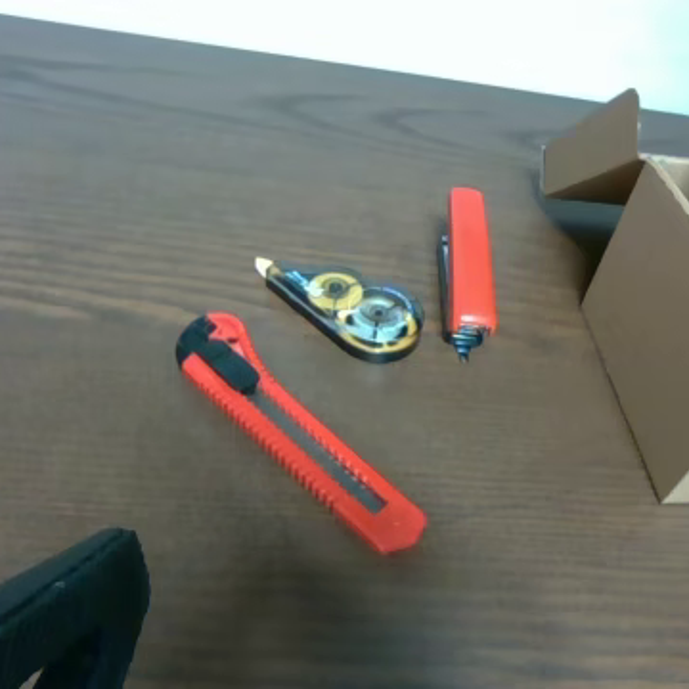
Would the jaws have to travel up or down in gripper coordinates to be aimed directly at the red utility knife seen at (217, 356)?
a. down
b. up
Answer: a. down
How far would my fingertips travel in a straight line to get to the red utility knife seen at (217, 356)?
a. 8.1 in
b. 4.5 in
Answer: a. 8.1 in
